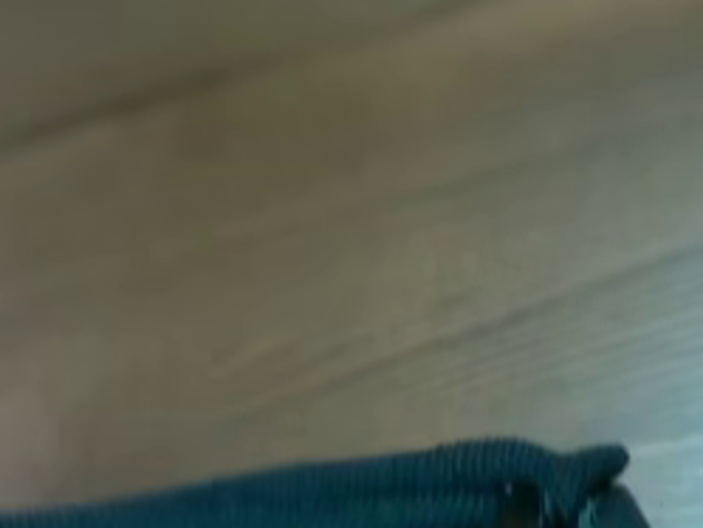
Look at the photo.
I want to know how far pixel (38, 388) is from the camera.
32 inches
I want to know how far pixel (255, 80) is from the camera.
32 inches
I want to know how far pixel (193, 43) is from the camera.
31 inches
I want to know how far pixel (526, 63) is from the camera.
26 inches
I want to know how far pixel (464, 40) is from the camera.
28 inches
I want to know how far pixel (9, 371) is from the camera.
33 inches
